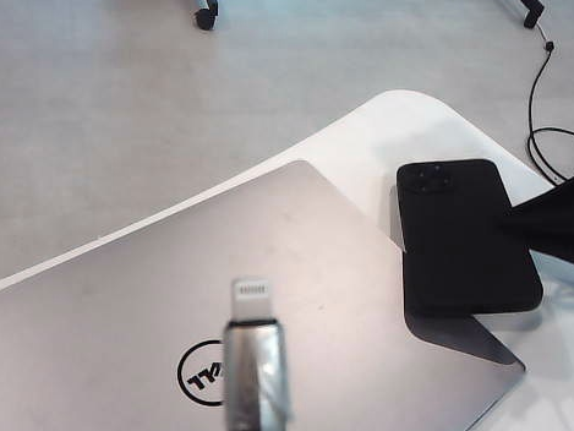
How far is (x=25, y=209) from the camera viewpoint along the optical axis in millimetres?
1273

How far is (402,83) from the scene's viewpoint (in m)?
1.830

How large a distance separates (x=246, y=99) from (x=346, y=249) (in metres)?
1.328

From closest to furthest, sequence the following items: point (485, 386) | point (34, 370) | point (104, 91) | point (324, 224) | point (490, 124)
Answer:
point (34, 370) → point (485, 386) → point (324, 224) → point (104, 91) → point (490, 124)

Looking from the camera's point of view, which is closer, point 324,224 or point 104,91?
point 324,224

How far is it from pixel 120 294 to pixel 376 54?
174.2cm

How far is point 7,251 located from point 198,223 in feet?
3.163

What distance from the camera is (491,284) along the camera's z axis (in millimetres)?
361

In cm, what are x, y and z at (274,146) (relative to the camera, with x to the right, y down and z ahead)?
(-3.3, -18.9, 153.6)

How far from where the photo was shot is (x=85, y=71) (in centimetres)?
163.2

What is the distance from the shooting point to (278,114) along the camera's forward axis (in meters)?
1.632

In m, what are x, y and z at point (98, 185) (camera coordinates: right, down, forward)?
(-0.444, -0.070, 1.351)

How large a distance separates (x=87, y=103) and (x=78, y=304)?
1.325 m

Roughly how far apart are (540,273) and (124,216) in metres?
1.045

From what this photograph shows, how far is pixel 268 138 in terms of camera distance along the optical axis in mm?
1553

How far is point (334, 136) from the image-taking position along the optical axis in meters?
0.500

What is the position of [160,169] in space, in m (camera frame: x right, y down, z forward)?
(-0.313, -0.113, 1.414)

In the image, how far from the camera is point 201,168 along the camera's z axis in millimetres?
1438

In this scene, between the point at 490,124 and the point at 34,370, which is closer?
the point at 34,370

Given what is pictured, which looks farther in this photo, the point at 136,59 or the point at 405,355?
the point at 136,59

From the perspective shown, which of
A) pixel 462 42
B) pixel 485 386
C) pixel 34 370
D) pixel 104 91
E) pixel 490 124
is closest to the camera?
pixel 34 370

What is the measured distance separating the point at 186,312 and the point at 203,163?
3.752 ft

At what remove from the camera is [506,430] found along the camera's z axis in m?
0.332
